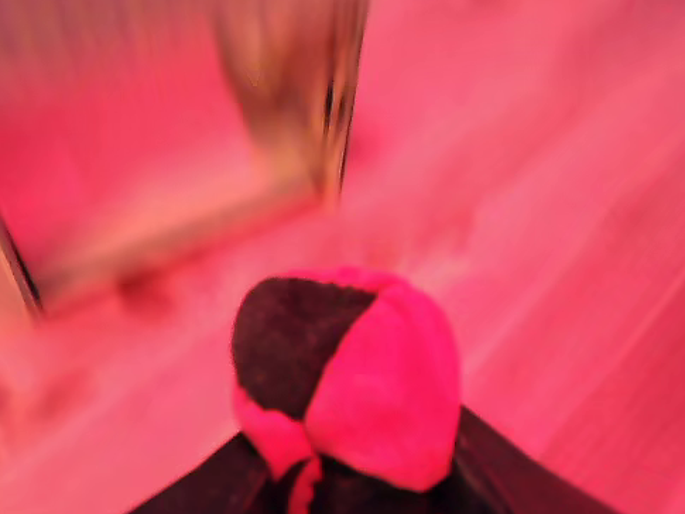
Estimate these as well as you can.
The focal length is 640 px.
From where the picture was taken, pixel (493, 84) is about 485 mm away.
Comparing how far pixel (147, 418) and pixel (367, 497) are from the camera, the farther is pixel (147, 418).
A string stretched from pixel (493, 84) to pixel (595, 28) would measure 137 mm.
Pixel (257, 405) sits 96 mm from the camera.
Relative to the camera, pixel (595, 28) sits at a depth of 551 mm.
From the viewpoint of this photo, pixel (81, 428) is 283 mm away.
